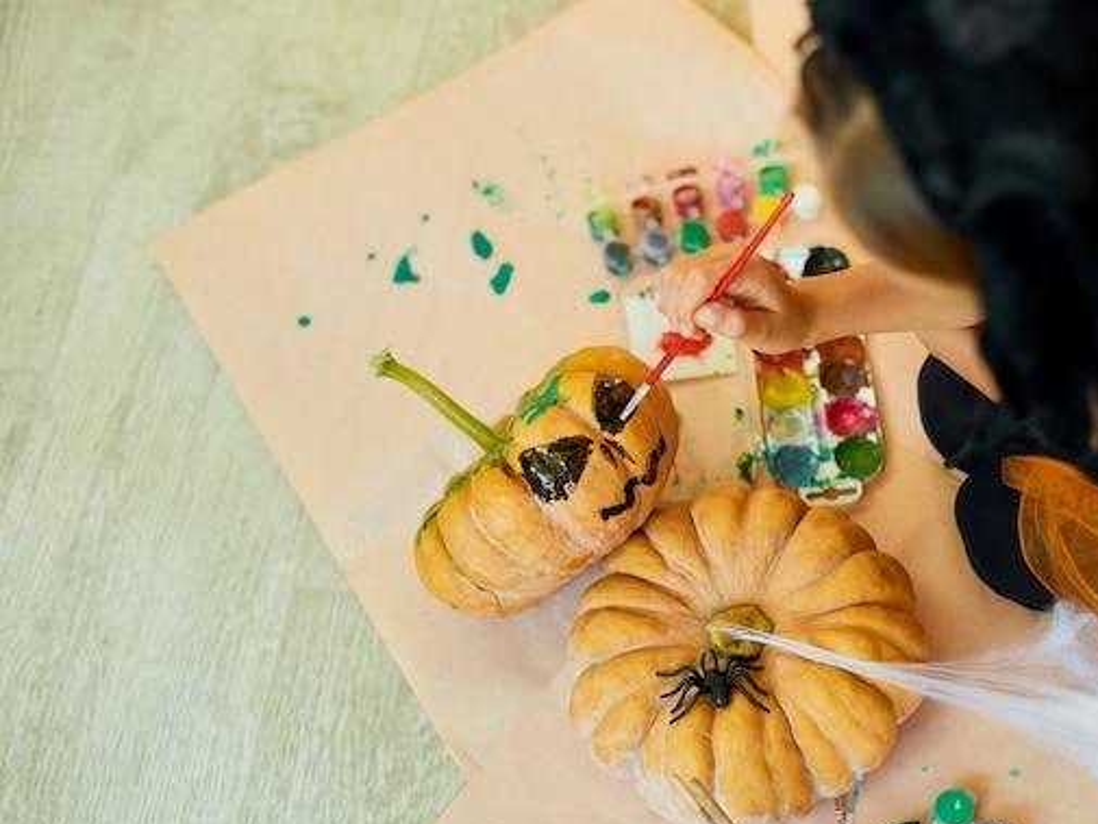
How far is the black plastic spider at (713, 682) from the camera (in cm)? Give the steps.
Edges: (660, 699), (763, 687)
Real span ~ 8.4 cm
Span in the image = sqrt((763 - 660)**2 + (699 - 687)**2) = 104 px
Focal length ~ 1170 px
Distance = focal length * real span / span in the image = 1170 * 8.4 / 104 = 94.5 cm
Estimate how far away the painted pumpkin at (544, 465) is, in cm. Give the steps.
Edges: (373, 369), (649, 369)
Real span ~ 23.3 cm
Span in the image = 649 - 373 = 276 px
Distance = focal length * real span / span in the image = 1170 * 23.3 / 276 = 98.8 cm
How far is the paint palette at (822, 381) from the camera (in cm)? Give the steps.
Edges: (793, 248), (828, 503)
Real span ~ 25.5 cm
Span in the image = sqrt((828 - 793)**2 + (503 - 248)**2) = 257 px
Distance = focal length * real span / span in the image = 1170 * 25.5 / 257 = 116.1 cm
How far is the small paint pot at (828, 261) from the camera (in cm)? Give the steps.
Edges: (801, 273), (850, 264)
Real span ~ 4.9 cm
Span in the image = sqrt((850 - 801)**2 + (273 - 264)**2) = 50 px
Distance = focal length * real span / span in the image = 1170 * 4.9 / 50 = 114.7 cm
